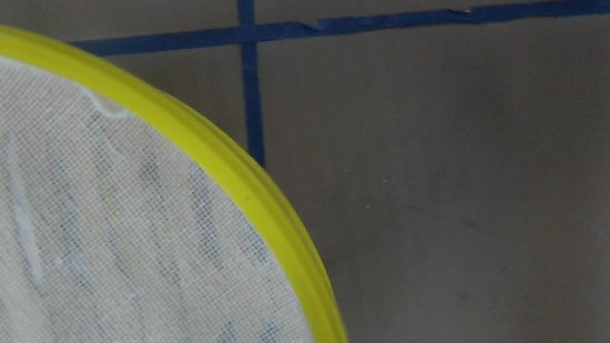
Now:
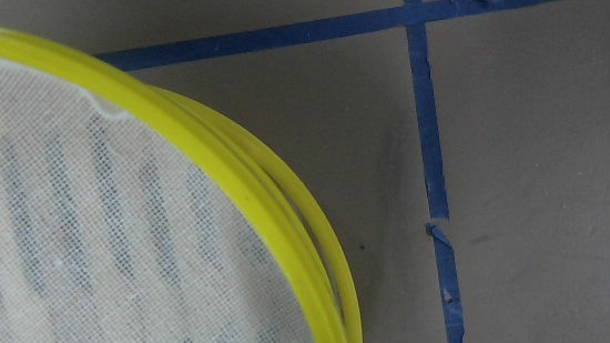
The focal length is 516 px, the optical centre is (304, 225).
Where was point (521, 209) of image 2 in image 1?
[332, 206]
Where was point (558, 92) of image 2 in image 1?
[370, 110]
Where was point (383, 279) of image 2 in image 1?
hidden
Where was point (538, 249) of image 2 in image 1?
[345, 241]
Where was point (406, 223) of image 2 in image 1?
hidden
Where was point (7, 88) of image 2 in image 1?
moved
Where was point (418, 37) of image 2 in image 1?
[250, 54]
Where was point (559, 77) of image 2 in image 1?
[371, 97]
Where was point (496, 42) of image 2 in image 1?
[317, 63]
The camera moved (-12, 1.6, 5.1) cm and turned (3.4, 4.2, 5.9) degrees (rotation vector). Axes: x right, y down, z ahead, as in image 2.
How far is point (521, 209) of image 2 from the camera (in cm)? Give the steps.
In image 1: (332, 206)
Lens distortion: small
With the camera's turn undone = (332, 206) rotated by (-3.4, -4.2, -5.9) degrees = (294, 236)
Parallax in x = 294 - 521 = -227 px
Pixels from centre = 294 - 304 = -10 px
Depth = (focal length * move right - pixels from centre * move ahead) / parallax = (516 * (-12) - (-10) * 5.1) / (-227) = (-6192 - (-51)) / (-227) = -6141 / (-227) = 27.1 cm
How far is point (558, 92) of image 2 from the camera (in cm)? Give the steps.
In image 1: (370, 110)
Lens distortion: small
With the camera's turn undone = (370, 110) rotated by (-3.4, -4.2, -5.9) degrees = (321, 138)
Parallax in x = 321 - 558 = -237 px
Pixels from centre = 321 - 304 = 17 px
Depth = (focal length * move right - pixels from centre * move ahead) / parallax = (516 * (-12) - 17 * 5.1) / (-237) = (-6192 - 86.7) / (-237) = -6278.7 / (-237) = 26.5 cm
